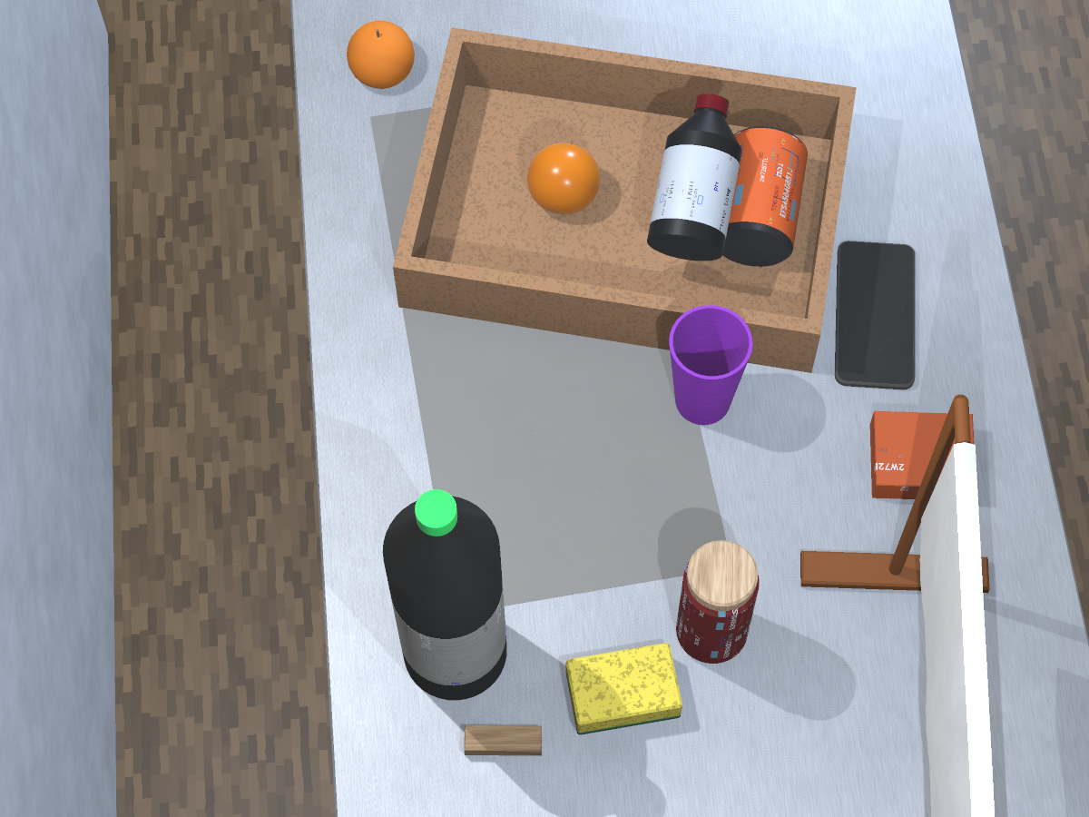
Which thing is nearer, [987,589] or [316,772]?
[987,589]

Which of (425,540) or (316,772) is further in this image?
(316,772)

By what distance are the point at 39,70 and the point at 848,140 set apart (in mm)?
957

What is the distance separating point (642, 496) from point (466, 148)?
15.39 inches

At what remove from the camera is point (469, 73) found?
2038 millimetres

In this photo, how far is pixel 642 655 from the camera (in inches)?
70.00

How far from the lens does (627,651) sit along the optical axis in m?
1.780

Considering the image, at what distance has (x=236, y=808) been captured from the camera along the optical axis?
96.29 inches

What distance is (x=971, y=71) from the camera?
2.871 m

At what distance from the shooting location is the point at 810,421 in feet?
6.247

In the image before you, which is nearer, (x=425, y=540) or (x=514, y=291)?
(x=425, y=540)

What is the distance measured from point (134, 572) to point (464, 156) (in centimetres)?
81.5

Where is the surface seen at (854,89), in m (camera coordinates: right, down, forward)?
(0.285, -0.293, 1.965)

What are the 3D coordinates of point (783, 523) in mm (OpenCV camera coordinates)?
(208, 100, 1862)

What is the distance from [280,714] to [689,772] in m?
0.843

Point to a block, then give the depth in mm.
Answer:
[503,740], 1765 mm

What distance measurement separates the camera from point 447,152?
2.012 meters

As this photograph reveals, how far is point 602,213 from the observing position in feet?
6.542

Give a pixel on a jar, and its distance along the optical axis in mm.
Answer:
(717,601), 1682 mm
